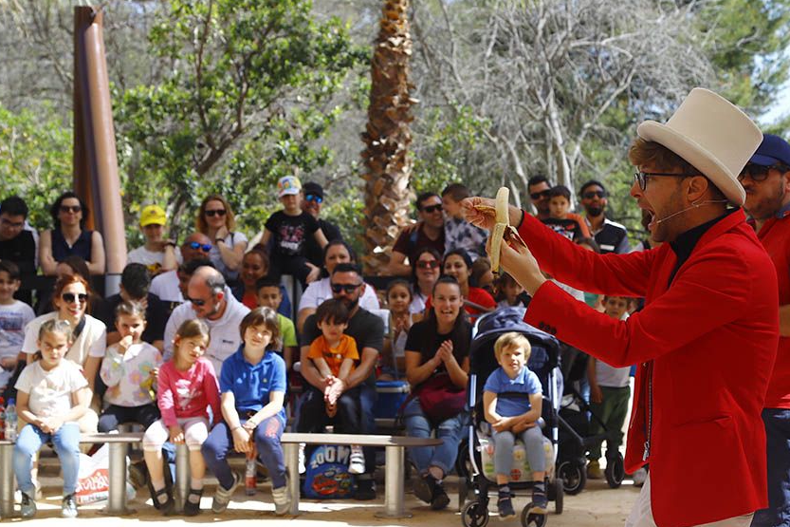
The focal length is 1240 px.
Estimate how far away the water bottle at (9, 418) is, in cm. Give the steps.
Endpoints: (11, 401), (10, 441)
Physical size ~ 23.7 cm
Size in the image = sqrt((11 - 10)**2 + (441 - 401)**2) = 40 px
Depth = focal length * physical size / size in the image = 1240 * 23.7 / 40 = 734.7 cm
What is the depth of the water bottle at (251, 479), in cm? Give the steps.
Endpoints: (251, 458), (250, 496)
Physical size ~ 22.9 cm
Size in the image = sqrt((251 - 250)**2 + (496 - 458)**2) = 38 px
Depth = focal length * physical size / size in the image = 1240 * 22.9 / 38 = 747.3 cm
